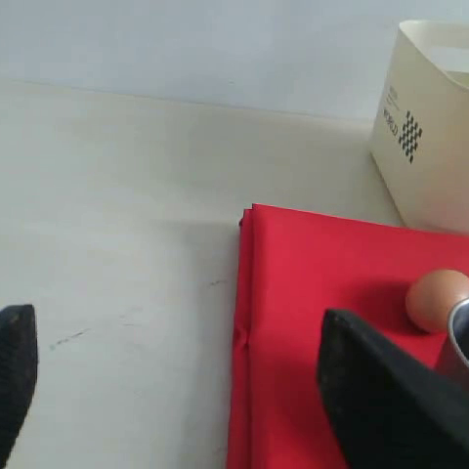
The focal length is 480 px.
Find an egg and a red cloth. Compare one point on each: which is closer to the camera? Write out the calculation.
Egg: at (436, 292), depth ≈ 31.9 cm
Red cloth: at (308, 263), depth ≈ 36.3 cm
Comparison: 31.9 < 36.3
Closer: egg
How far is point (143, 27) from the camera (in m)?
0.64
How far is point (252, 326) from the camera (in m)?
0.31
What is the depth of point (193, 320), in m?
0.35
